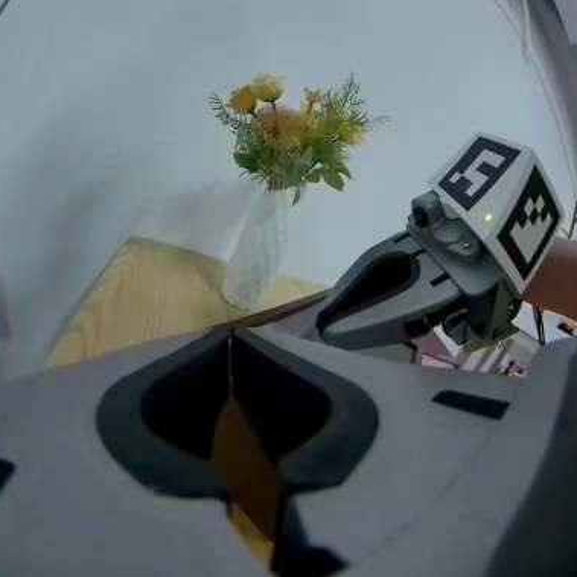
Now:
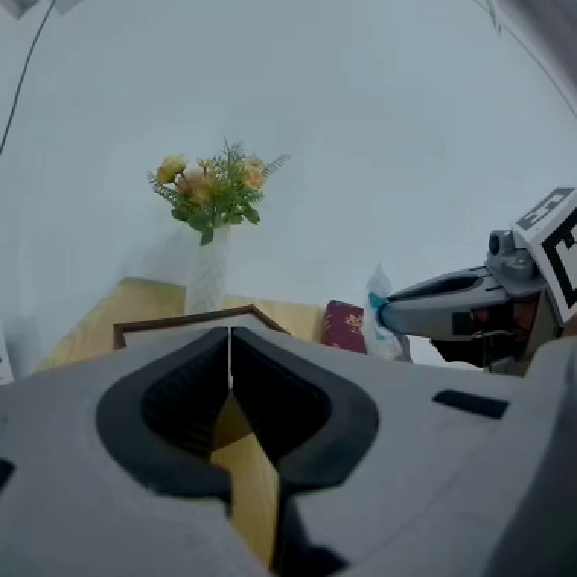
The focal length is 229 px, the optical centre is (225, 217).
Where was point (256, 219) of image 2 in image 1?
[339, 184]
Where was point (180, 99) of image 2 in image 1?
[237, 26]
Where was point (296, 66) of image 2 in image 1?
[366, 29]
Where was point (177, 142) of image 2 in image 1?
[226, 75]
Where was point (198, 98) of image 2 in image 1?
[259, 30]
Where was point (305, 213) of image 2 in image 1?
[351, 188]
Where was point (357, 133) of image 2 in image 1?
[410, 116]
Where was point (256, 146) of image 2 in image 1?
hidden
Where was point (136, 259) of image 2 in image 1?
[149, 215]
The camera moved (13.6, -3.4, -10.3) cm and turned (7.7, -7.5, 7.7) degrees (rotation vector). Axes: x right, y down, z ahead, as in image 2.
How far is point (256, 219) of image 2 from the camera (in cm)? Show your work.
Same point in image 1: (339, 184)
Lens distortion: too large to triangulate
Depth ≈ 37.1 cm
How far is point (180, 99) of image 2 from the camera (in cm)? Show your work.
Same point in image 1: (237, 26)
Lens distortion: too large to triangulate
Depth ≈ 50.9 cm
